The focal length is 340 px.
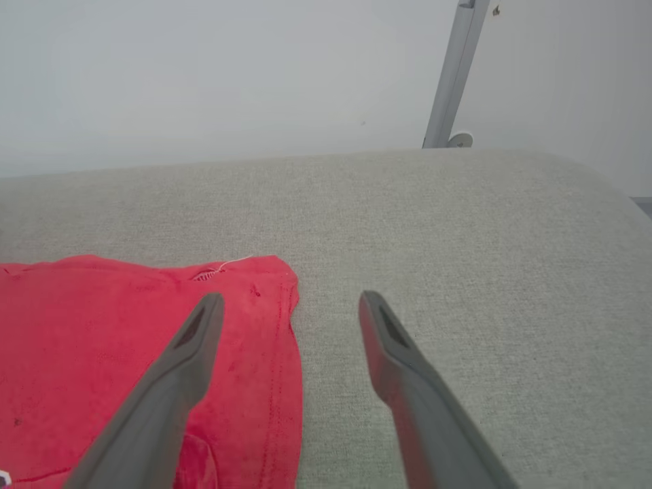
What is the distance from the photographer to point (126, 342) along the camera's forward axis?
0.659ft

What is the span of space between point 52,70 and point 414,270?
54.1cm

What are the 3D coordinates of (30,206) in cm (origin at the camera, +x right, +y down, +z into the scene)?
(-30.3, -3.9, 30.4)

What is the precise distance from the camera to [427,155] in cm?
40.3

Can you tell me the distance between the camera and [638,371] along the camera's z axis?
223mm

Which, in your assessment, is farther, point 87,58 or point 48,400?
point 87,58

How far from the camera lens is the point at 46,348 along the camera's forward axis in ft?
0.643

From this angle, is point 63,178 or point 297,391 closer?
point 297,391

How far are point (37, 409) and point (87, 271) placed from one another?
102mm

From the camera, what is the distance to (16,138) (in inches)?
18.27

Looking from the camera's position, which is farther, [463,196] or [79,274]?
[463,196]

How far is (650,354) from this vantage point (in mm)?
232

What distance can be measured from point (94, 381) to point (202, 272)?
9.5 centimetres

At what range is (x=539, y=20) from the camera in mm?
557

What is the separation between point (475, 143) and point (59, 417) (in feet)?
2.510

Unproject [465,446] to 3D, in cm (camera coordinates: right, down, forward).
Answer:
(2.5, 3.7, 6.4)

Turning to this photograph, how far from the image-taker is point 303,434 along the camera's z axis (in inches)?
7.16
